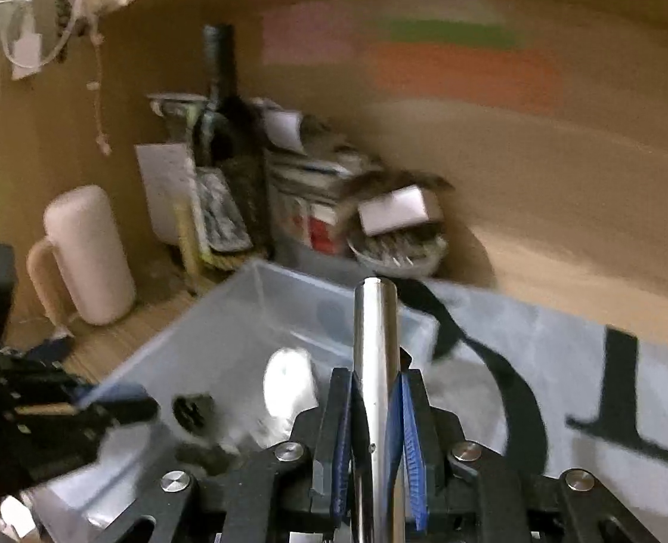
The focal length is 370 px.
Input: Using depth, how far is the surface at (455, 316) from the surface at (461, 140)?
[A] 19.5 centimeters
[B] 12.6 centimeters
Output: [A]
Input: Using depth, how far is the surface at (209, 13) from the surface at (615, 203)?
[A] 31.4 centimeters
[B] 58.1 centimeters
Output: [B]
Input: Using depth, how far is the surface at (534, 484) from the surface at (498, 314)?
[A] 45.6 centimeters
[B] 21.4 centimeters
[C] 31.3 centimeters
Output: [C]
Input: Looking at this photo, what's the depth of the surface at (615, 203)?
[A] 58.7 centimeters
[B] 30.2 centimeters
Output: [B]
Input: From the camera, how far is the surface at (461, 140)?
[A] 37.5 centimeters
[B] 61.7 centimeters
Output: [A]
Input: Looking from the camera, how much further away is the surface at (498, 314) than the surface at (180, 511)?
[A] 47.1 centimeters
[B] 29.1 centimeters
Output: [B]
